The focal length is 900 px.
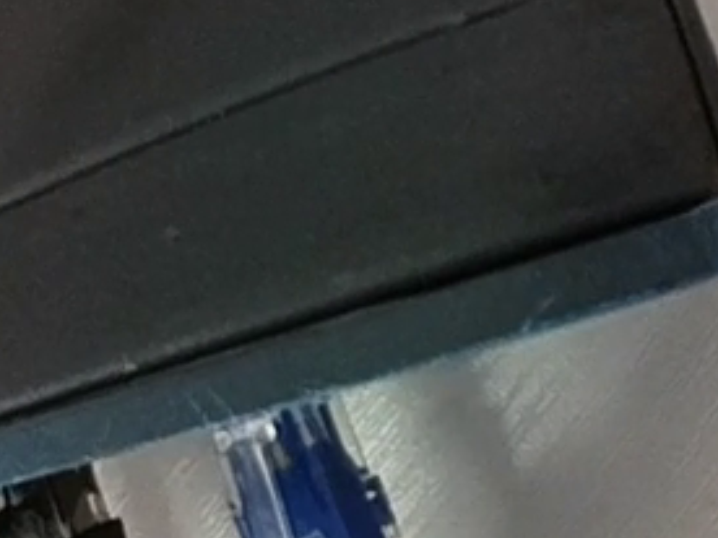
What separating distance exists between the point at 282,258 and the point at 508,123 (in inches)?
0.69

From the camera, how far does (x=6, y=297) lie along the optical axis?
67 millimetres

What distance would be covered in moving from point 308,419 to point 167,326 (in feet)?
0.055

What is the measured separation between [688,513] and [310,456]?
0.048m

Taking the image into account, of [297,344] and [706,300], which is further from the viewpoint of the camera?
[706,300]

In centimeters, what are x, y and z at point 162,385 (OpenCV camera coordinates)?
(-1.4, 0.8, 6.3)

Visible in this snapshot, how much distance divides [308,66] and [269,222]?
1.1cm

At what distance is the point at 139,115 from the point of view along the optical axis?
0.064m

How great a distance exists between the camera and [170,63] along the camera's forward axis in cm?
6.3

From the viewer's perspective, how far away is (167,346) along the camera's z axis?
0.208ft

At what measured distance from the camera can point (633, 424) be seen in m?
0.096

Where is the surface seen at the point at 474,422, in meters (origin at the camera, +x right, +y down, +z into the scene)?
(0.013, 0.018, 0.101)

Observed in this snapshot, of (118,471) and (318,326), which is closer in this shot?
(318,326)

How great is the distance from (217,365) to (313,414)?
0.048 ft

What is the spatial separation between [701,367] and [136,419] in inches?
2.45

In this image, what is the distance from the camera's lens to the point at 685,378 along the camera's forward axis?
3.73 inches

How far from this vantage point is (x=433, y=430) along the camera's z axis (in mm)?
103

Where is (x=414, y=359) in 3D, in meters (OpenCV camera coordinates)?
(0.004, 0.006, 0.058)

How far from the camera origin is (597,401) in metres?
0.097

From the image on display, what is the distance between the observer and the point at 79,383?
66 mm

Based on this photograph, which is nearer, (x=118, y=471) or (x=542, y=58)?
(x=542, y=58)
